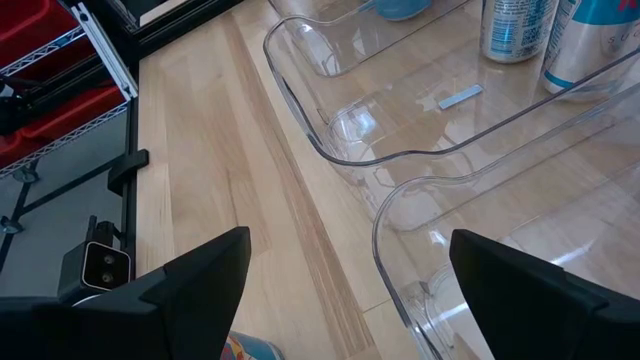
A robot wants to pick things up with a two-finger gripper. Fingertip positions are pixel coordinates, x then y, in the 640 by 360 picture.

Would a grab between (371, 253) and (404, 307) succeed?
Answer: No

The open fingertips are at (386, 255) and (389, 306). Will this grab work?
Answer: No

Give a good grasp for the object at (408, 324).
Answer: [[367, 284], [405, 269]]

